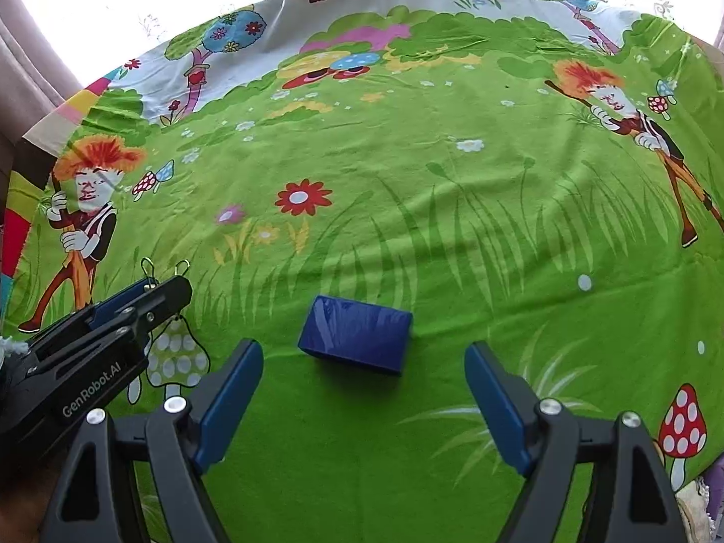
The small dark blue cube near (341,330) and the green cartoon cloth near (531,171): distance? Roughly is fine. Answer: Somewhere around 0.17m.
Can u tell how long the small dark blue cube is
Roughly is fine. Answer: Around 0.05m, longest side.
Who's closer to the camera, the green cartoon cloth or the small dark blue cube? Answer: The small dark blue cube, it seems.
